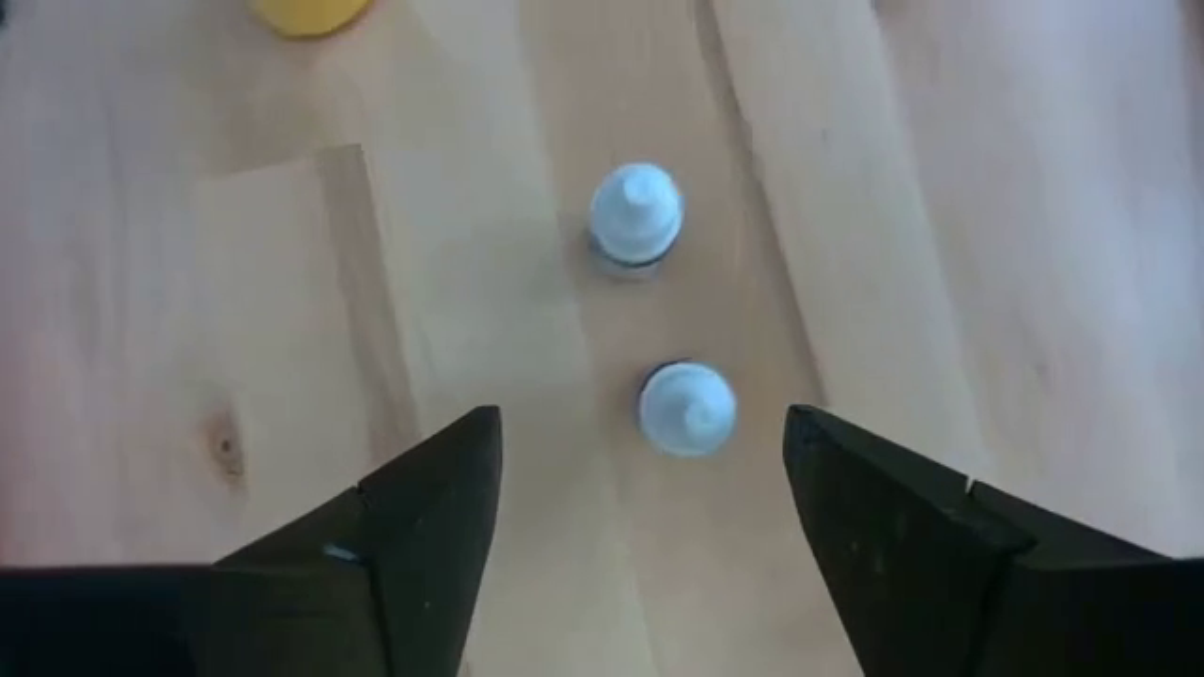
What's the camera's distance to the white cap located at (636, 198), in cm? About 10.7cm
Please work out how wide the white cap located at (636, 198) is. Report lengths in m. About 0.017m
